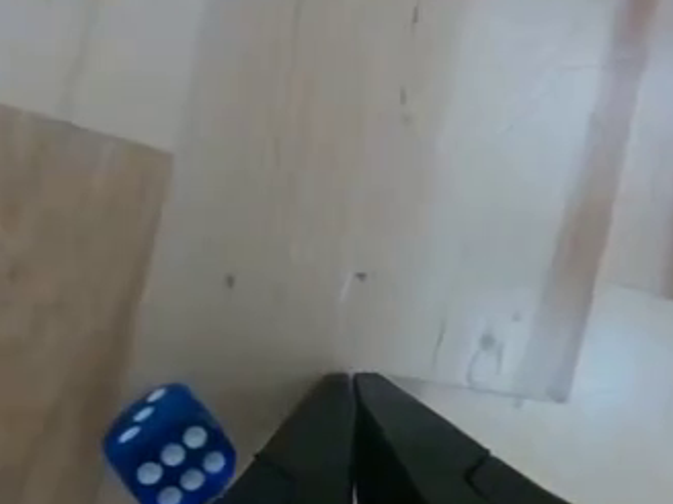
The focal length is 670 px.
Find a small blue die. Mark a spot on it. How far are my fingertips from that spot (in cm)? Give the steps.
Where the fingertips would meet: at (355, 399), depth ≈ 11.0 cm
Small blue die: at (169, 449), depth ≈ 9.2 cm
Ahead = object depth - fingertip depth = 9.2 - 11.0 = -1.8 cm
Right of the fingertips ≈ -2.7 cm
Down from the fingertips ≈ 0.4 cm
Straight-line distance = sqrt(ahead^2 + right^2 + down^2) = sqrt((-1.8)^2 + (-2.7)^2 + 0.4^2) = 3.3 cm
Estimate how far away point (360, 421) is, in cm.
8.9
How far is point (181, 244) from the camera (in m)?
0.09
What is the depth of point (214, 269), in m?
0.09
